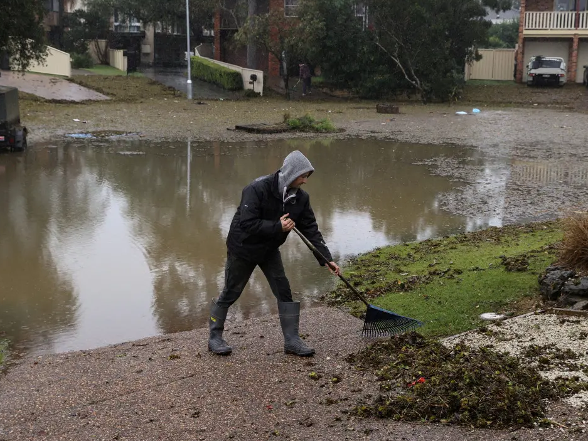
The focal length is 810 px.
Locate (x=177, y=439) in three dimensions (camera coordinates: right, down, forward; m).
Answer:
(-0.70, 1.32, 4.91)

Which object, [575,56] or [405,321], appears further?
[575,56]

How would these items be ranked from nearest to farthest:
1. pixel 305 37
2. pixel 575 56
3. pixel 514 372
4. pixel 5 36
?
pixel 514 372
pixel 5 36
pixel 305 37
pixel 575 56

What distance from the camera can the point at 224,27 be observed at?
4932cm

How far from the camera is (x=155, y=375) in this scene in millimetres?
6103

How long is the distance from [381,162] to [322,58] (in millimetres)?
20861

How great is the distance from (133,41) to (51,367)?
55690 mm

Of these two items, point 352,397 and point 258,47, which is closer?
point 352,397

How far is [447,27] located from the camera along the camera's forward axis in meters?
36.8

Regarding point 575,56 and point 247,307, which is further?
point 575,56

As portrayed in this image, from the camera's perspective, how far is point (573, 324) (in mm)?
6475

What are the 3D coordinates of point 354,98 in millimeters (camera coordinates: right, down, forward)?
(2925, -5849, 38728)

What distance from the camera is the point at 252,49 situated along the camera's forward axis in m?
41.6

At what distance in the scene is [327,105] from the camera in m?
35.3

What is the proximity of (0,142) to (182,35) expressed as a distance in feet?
138

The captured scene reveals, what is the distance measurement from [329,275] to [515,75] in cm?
3825

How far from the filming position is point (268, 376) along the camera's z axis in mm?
5977

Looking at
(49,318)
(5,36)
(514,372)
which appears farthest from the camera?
(5,36)

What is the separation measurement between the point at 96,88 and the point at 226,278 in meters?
32.6

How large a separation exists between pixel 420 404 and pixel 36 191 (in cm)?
1119

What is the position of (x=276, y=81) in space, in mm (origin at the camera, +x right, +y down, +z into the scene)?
(-955, -7582, 43920)

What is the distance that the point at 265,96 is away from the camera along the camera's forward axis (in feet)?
127

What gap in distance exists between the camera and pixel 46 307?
848 centimetres
